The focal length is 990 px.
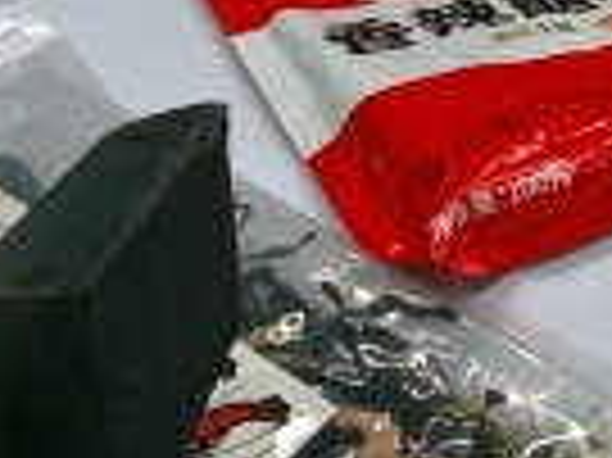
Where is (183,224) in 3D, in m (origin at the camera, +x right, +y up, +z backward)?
(-0.011, 0.000, -0.098)

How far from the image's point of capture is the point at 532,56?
0.262m

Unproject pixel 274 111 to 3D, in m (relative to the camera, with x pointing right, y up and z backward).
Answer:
(-0.008, 0.033, -0.280)

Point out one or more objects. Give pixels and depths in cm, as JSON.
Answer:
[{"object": "red seasoning packet", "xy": [500, 11], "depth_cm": 28.8}]

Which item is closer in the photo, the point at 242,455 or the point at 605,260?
the point at 242,455

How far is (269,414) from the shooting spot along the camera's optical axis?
18.6 cm

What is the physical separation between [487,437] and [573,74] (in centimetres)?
11.1

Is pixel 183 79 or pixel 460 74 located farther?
pixel 183 79

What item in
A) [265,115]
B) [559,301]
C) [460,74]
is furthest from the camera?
[265,115]

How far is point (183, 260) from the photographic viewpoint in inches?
3.85

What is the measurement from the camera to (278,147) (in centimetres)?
27.2

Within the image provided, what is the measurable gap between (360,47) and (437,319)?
10.2cm

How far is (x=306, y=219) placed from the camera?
0.232m

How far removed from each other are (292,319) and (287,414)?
2.6 cm

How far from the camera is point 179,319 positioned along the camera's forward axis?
0.097m

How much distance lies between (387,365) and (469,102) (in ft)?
0.263

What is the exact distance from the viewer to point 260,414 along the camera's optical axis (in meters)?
0.187

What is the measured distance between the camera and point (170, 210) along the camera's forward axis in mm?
95
